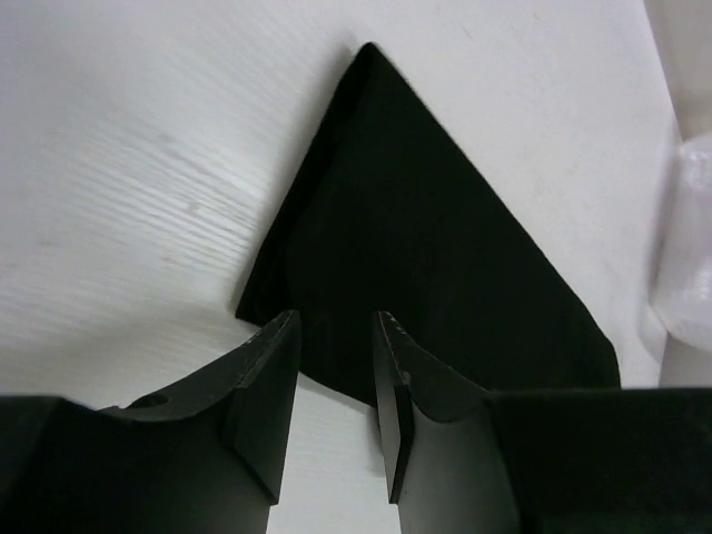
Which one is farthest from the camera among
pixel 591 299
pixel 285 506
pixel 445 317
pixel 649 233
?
pixel 649 233

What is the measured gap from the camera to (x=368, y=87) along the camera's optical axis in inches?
8.19

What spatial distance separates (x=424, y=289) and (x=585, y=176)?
269 millimetres

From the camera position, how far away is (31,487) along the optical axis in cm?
3.2

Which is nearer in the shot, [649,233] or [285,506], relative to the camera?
[285,506]

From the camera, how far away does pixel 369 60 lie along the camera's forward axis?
20.8 centimetres

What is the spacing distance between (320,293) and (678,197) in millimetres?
690

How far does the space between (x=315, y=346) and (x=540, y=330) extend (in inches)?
9.33

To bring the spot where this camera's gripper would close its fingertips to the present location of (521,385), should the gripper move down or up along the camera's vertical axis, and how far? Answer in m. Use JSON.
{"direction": "down", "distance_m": 0.073}

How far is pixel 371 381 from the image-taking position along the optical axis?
227 millimetres

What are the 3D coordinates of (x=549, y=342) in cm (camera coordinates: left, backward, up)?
(-17.4, -37.3, -6.0)

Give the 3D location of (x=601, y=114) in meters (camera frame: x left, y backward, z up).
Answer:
(-0.254, -0.430, 0.160)

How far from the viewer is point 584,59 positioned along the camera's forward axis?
1.280ft

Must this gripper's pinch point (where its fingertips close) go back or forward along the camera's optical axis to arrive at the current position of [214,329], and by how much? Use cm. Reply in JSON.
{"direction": "forward", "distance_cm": 2.1}

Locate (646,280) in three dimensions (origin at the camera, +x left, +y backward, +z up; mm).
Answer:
(-420, -602, -11)

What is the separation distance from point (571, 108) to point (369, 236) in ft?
0.910

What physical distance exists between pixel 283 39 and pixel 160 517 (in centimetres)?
17.9

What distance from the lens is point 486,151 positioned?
292mm

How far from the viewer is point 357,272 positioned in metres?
0.213

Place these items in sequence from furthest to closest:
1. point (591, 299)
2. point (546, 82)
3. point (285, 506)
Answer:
1. point (591, 299)
2. point (546, 82)
3. point (285, 506)

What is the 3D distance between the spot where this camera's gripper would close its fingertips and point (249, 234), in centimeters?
5.5

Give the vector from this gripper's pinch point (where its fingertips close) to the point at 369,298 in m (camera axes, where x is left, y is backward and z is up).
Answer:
(-0.016, -0.071, 0.004)

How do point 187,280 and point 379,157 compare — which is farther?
point 379,157

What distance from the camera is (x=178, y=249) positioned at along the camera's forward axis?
0.158 m

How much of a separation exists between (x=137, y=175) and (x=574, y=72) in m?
0.384

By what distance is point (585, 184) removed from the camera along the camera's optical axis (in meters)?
0.416

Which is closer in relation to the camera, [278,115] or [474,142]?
[278,115]
